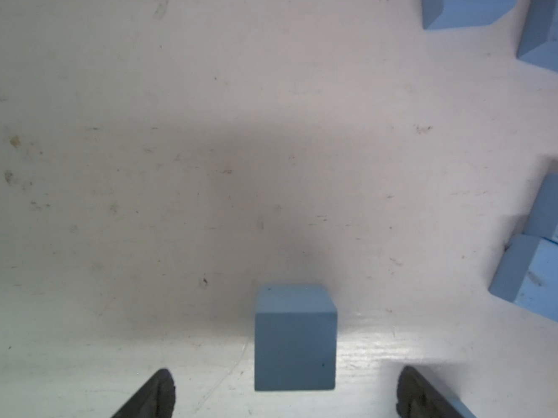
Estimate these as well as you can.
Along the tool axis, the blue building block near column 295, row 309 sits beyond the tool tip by 18 millimeters.
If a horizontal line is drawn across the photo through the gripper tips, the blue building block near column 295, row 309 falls above it.
